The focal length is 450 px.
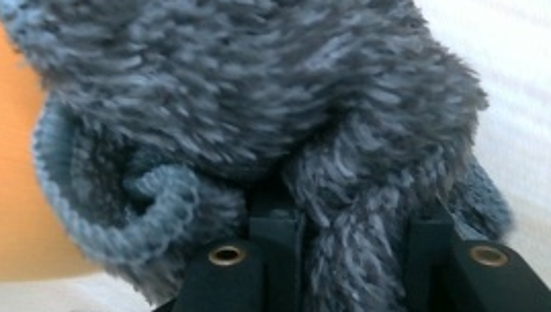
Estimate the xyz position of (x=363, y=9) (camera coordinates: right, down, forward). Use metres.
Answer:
(0.016, -0.026, 0.078)

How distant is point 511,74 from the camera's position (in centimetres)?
14.1

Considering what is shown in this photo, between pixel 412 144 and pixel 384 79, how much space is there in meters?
0.013

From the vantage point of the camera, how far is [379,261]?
77mm

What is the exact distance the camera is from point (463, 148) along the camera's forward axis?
0.275ft

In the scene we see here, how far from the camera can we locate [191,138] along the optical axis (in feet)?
0.254

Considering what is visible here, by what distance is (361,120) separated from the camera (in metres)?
0.076

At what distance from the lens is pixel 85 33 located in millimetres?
72

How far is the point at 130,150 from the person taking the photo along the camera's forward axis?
0.086 metres

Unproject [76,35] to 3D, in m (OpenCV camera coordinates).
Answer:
(-0.032, -0.019, 0.072)

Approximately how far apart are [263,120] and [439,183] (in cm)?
3.5

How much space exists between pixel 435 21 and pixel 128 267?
0.123 metres

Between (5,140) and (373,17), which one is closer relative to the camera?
(373,17)

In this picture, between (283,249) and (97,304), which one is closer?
(283,249)

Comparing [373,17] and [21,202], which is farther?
[21,202]

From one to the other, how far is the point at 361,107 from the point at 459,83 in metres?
0.020

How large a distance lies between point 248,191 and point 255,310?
31mm

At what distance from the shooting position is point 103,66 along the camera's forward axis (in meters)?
0.074

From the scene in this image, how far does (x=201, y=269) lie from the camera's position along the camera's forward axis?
0.070 meters

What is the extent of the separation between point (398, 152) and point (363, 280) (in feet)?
0.075

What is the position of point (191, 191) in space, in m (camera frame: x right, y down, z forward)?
(-0.015, 0.007, 0.082)
